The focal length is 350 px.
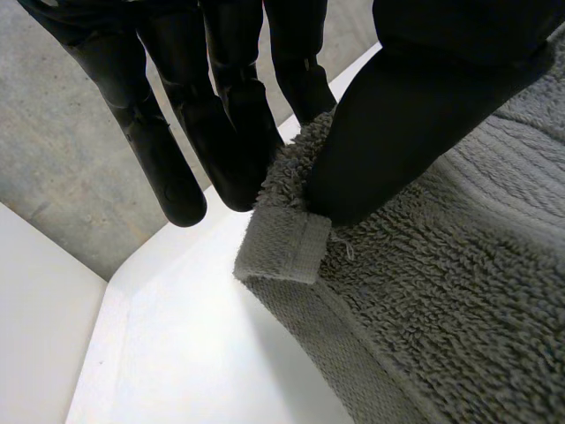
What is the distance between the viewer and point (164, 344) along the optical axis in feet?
0.912

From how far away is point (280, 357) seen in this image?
0.187 meters

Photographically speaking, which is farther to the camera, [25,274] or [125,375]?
[25,274]

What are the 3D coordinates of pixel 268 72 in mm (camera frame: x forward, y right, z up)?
(524, -22, 216)

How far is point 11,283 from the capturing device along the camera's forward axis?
37.4 cm

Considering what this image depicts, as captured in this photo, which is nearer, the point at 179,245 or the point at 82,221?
the point at 179,245

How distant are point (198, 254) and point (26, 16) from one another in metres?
0.362

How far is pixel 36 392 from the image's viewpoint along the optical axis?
30.8 centimetres

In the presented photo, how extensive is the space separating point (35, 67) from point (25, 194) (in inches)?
6.70

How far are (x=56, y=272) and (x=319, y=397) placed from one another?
0.430 metres

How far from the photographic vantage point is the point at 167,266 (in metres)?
0.403

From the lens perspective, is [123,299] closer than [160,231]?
Yes

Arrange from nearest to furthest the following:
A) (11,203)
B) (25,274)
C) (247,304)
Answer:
(247,304) → (25,274) → (11,203)

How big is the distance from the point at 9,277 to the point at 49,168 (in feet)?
0.553

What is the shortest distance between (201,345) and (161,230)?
12.95 inches

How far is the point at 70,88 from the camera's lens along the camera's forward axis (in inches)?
17.87

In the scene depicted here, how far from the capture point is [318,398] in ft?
0.508

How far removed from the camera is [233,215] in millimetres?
387

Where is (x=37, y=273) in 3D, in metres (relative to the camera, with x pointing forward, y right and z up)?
(0.418, -0.299, -0.071)

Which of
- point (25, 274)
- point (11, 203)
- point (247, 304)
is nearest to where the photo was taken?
point (247, 304)

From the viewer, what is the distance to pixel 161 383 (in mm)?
243

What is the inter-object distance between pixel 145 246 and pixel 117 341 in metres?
0.203

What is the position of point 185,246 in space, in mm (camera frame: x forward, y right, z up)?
(411, -116, -38)
